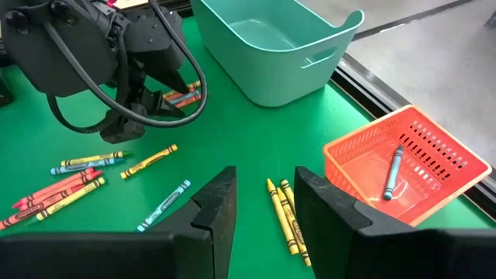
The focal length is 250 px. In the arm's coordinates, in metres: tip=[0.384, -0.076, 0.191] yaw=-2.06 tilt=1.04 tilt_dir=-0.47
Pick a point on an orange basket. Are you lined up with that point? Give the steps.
Orange basket: pixel (442, 167)
Where the gripper would land if lowered vertically: (260, 273)
Error right in the picture ≈ 0.231 m
Error up in the picture ≈ 0.114 m
Picture right, in the arm's axes = (cos(yaw), sin(yaw)) = (cos(-2.06), sin(-2.06)) = (-0.470, -0.883)
Picture up, in the arm's axes = (-sin(yaw), cos(yaw)) = (0.883, -0.470)
Move = error right * picture right + error up * picture up = 0.231 * (-0.470, -0.883) + 0.114 * (0.883, -0.470) = (-0.008, -0.258) m
Target = tip + move = (0.384, -0.076) + (-0.008, -0.258) = (0.376, -0.334) m
Length of the move = sqrt((-0.008)^2 + (-0.258)^2) = 0.258 m
Lined up (within 0.02 m)? 0.258 >= 0.02, so no
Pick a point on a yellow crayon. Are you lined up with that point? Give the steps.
Yellow crayon: pixel (143, 165)
Where the gripper would land if lowered vertically: (260, 273)
Error right in the picture ≈ -0.148 m
Error up in the picture ≈ 0.124 m
Picture right, in the arm's axes = (cos(yaw), sin(yaw)) = (cos(-2.06), sin(-2.06)) = (-0.470, -0.883)
Picture up, in the arm's axes = (-sin(yaw), cos(yaw)) = (0.883, -0.470)
Move = error right * picture right + error up * picture up = -0.148 * (-0.470, -0.883) + 0.124 * (0.883, -0.470) = (0.179, 0.072) m
Target = tip + move = (0.384, -0.076) + (0.179, 0.072) = (0.563, -0.004) m
Length of the move = sqrt(0.179^2 + 0.072^2) = 0.193 m
Lined up (within 0.02 m)? 0.193 >= 0.02, so no
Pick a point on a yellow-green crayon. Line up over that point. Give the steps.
Yellow-green crayon: pixel (121, 154)
Where the gripper would land if lowered vertically: (260, 273)
Error right in the picture ≈ -0.181 m
Error up in the picture ≈ 0.140 m
Picture right, in the arm's axes = (cos(yaw), sin(yaw)) = (cos(-2.06), sin(-2.06)) = (-0.470, -0.883)
Picture up, in the arm's axes = (-sin(yaw), cos(yaw)) = (0.883, -0.470)
Move = error right * picture right + error up * picture up = -0.181 * (-0.470, -0.883) + 0.140 * (0.883, -0.470) = (0.209, 0.094) m
Target = tip + move = (0.384, -0.076) + (0.209, 0.094) = (0.593, 0.018) m
Length of the move = sqrt(0.209^2 + 0.094^2) = 0.229 m
Lined up already (within 0.02 m)? 0.229 >= 0.02, so no
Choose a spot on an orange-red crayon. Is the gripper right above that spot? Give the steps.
Orange-red crayon: pixel (88, 170)
Where the gripper would land if lowered vertically: (260, 273)
Error right in the picture ≈ -0.216 m
Error up in the picture ≈ 0.115 m
Picture right, in the arm's axes = (cos(yaw), sin(yaw)) = (cos(-2.06), sin(-2.06)) = (-0.470, -0.883)
Picture up, in the arm's axes = (-sin(yaw), cos(yaw)) = (0.883, -0.470)
Move = error right * picture right + error up * picture up = -0.216 * (-0.470, -0.883) + 0.115 * (0.883, -0.470) = (0.203, 0.137) m
Target = tip + move = (0.384, -0.076) + (0.203, 0.137) = (0.587, 0.061) m
Length of the move = sqrt(0.203^2 + 0.137^2) = 0.245 m
Lined up (within 0.02 m)? 0.245 >= 0.02, so no
